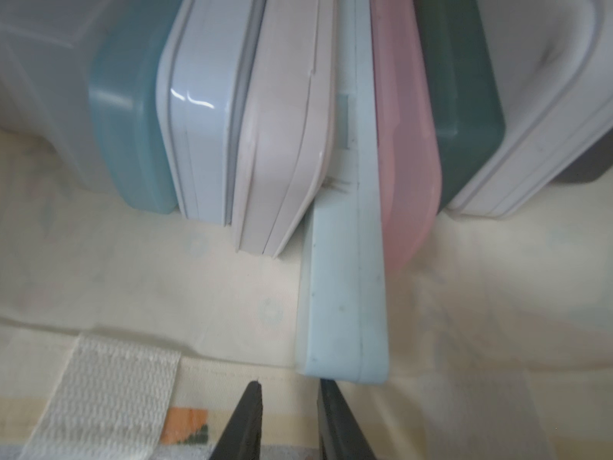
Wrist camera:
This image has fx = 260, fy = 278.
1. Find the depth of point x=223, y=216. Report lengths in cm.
around 13.9 centimetres
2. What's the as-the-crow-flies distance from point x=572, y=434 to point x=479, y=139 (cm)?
around 14.4 centimetres
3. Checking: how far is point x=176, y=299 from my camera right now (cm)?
around 13.9 centimetres
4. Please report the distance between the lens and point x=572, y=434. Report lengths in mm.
around 133 millimetres
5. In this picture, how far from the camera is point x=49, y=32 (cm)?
around 9.2 centimetres
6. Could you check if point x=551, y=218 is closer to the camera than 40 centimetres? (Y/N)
Y
